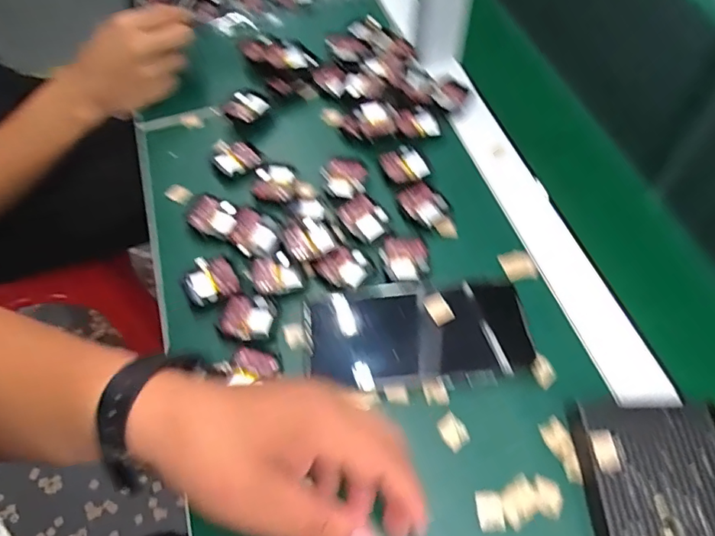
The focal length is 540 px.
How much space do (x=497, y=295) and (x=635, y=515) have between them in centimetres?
16.4

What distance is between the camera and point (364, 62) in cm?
55.7

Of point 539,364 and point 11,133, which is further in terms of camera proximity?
point 11,133

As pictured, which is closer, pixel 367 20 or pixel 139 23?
pixel 139 23

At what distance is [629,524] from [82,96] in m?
0.600

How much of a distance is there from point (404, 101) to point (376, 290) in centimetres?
21.7

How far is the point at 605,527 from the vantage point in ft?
1.076

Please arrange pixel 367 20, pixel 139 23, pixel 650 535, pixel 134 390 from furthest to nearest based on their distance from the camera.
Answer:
1. pixel 367 20
2. pixel 139 23
3. pixel 650 535
4. pixel 134 390

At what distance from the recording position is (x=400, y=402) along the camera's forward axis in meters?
0.378

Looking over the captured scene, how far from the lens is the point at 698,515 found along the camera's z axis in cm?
32.5

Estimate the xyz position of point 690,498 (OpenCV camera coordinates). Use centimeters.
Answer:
(20.0, 13.8, 32.9)

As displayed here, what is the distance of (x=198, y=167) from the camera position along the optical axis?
1.652 feet

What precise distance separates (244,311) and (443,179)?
0.213 metres

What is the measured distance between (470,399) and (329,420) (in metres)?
0.143

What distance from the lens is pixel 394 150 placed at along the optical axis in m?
0.498

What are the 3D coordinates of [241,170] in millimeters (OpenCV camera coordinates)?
(-110, -92, 506)

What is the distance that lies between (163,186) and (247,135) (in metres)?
0.099

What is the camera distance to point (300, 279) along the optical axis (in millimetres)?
435

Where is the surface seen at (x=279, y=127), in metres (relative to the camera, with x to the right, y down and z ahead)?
(-0.080, -0.142, 0.545)

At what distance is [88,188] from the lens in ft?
2.017

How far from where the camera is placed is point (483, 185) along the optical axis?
476 mm

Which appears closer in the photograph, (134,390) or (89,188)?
(134,390)

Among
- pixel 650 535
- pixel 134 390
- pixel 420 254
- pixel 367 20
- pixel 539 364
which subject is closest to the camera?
pixel 134 390
